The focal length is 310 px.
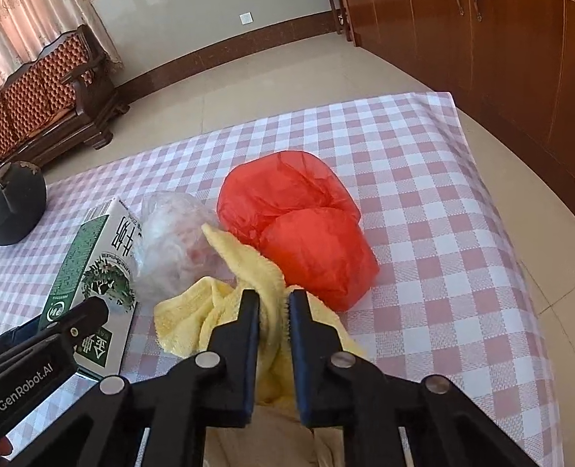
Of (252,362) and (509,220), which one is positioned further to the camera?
(509,220)

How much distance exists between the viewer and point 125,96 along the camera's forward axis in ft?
7.11

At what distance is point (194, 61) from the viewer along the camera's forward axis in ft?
6.88

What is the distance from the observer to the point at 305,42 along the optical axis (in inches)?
81.05

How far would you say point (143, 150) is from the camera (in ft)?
4.91

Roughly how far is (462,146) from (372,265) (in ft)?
0.64

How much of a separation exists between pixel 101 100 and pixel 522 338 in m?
2.39

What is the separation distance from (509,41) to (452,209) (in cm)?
83.9

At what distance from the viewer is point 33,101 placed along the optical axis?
5.748ft

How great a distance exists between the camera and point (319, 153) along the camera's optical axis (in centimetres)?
27.1

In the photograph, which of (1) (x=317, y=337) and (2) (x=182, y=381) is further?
(1) (x=317, y=337)

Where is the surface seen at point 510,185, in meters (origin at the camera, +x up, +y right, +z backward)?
(0.130, 0.656, -0.736)

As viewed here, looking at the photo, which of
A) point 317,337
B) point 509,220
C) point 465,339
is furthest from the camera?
point 509,220

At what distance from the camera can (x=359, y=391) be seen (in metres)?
0.07

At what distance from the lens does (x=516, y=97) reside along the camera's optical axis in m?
0.68

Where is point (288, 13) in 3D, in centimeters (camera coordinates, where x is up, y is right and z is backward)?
(168.6, 2.6, -196.4)

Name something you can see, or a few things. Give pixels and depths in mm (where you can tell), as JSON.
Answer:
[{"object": "yellow cloth", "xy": [216, 310]}, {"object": "beige crumpled cloth", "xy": [268, 457]}, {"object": "red bag", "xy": [303, 233], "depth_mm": 155}, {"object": "clear bag", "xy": [171, 239]}]

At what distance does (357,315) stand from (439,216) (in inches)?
3.48
